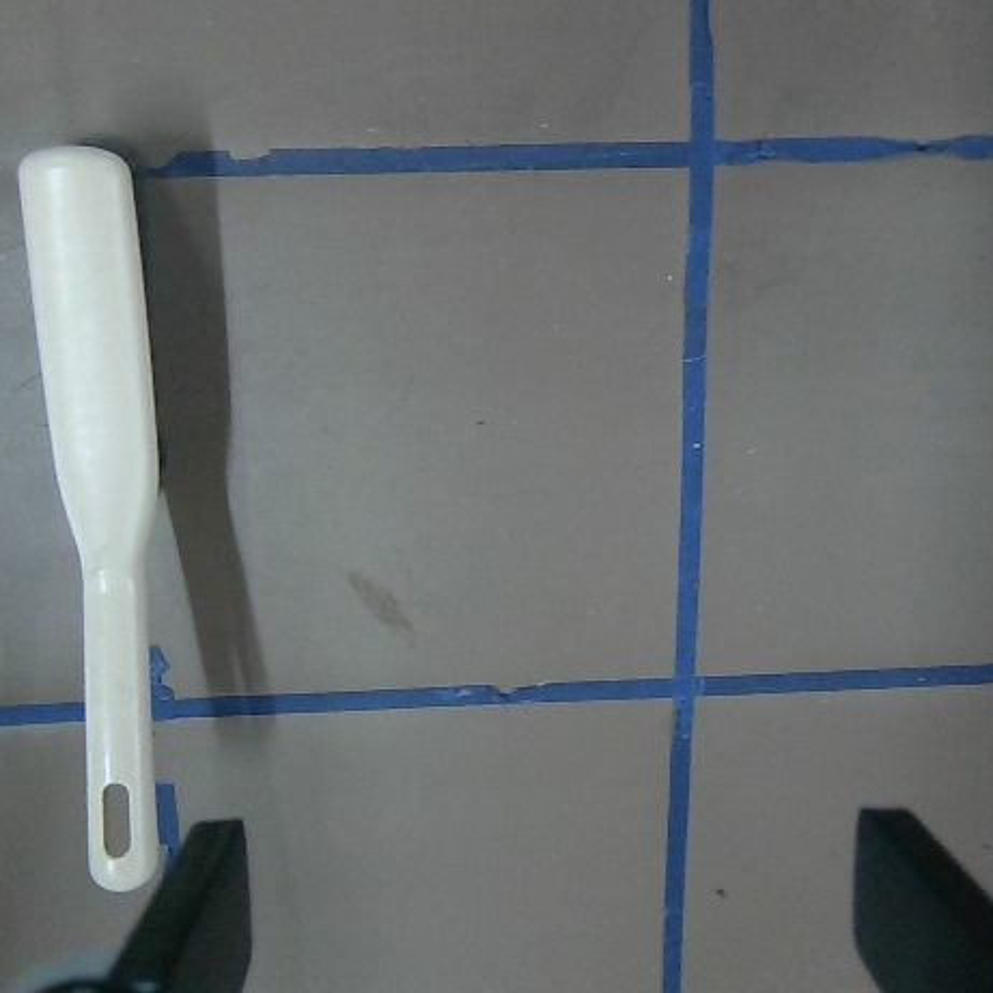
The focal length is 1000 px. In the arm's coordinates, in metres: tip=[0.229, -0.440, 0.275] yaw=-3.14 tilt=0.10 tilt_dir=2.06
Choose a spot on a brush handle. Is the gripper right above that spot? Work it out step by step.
Brush handle: pixel (74, 186)
Where the gripper would land: (468, 482)
Gap right in the image ≈ -0.138 m
Gap up in the image ≈ 0.122 m
Image right, in the arm's axes = (cos(yaw), sin(yaw)) = (cos(-3.14), sin(-3.14)) = (-1.000, -0.002)
Image up, in the arm's axes = (-sin(yaw), cos(yaw)) = (0.002, -1.000)
Move = gap right * image right + gap up * image up = -0.138 * (-1.000, -0.002) + 0.122 * (0.002, -1.000) = (0.138, -0.122) m
Goal = tip + move = (0.229, -0.440) + (0.138, -0.122) = (0.367, -0.562) m
Length of the move = sqrt(0.138^2 + (-0.122)^2) = 0.184 m
Lined up (within 0.02 m)? 0.184 >= 0.02, so no
